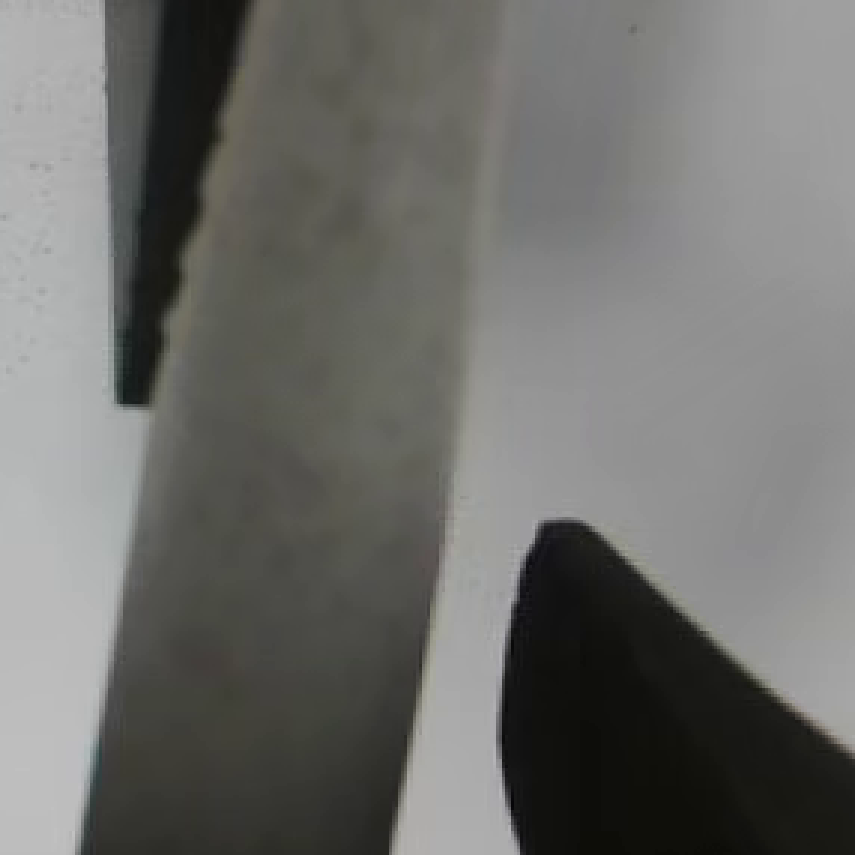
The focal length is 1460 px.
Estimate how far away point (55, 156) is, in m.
0.22
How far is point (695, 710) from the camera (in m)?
0.09
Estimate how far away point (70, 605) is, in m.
0.26
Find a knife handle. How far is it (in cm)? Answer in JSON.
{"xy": [321, 282], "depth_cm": 7.4}
